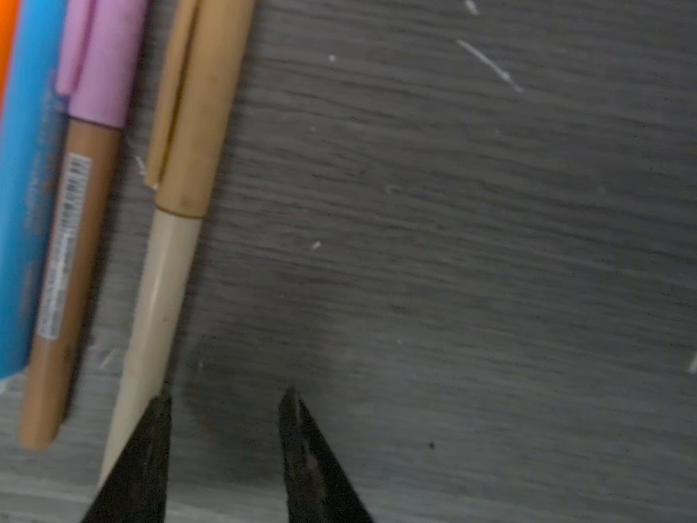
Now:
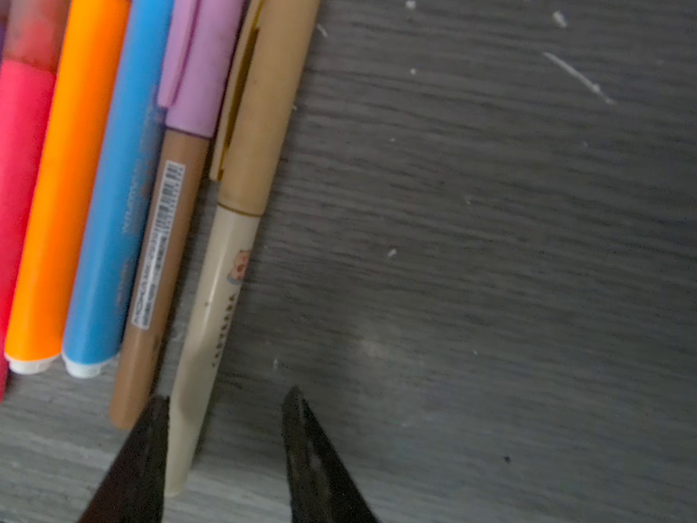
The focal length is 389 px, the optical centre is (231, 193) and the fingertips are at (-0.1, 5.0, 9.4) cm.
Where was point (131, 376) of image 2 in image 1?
[41, 391]
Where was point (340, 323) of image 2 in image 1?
[266, 320]
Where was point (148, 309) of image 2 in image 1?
[56, 317]
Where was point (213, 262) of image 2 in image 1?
[153, 267]
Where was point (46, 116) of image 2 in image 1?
out of view
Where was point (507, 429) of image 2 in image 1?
[431, 416]
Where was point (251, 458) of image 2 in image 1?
[180, 467]
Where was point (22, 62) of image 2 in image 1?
out of view
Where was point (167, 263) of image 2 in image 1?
[75, 266]
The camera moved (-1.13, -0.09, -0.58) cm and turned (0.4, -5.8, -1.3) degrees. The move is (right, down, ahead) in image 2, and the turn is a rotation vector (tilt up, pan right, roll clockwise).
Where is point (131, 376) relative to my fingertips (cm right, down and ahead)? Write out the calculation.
In image 1: (41, 391)
Lens distortion: small
Corrected for the turn = (41, 391) rotated by (-0.4, 5.8, 1.3) degrees = (83, 382)
Parallax in x = 83 - 131 = -48 px
Pixels from centre = 83 - 231 = -148 px
Depth = (focal length * move right - pixels from centre * move ahead) / parallax = (389 * (-1.13) - (-148) * (-0.58)) / (-48) = (-439.57 - 85.84) / (-48) = -525.41 / (-48) = 10.9 cm
Right of the camera: about -2.8 cm
Down from the camera: about 4.8 cm
From the fingertips = (right, down, depth) - fingertips = (-2.8, 4.8, 10.9) - (-0.1, 5.0, 9.4) = (-2.7, -0.2, 1.5) cm
Would closing now pinch that exact spot? no
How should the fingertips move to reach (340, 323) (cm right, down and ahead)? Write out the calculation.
In image 1: (266, 320)
Lens distortion: small
Corrected for the turn = (266, 320) rotated by (-0.4, 5.8, 1.3) degrees = (303, 326)
Parallax in x = 303 - 340 = -37 px
Pixels from centre = 303 - 231 = 72 px
Depth = (focal length * move right - pixels from centre * move ahead) / parallax = (389 * (-1.13) - 72 * (-0.58)) / (-37) = (-439.57 - (-41.76)) / (-37) = -397.81 / (-37) = 10.8 cm
Right of the camera: about 3.0 cm
Down from the camera: about 3.4 cm
From the fingertips = (right, down, depth) - fingertips = (3.0, 3.4, 10.8) - (-0.1, 5.0, 9.4) = (3.1, -1.6, 1.4) cm
Would closing now pinch that exact spot? no
